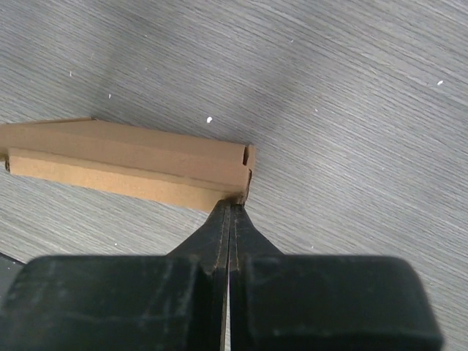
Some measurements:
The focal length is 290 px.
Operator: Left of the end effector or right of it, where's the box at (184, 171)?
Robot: left
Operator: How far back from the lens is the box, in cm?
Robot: about 14 cm
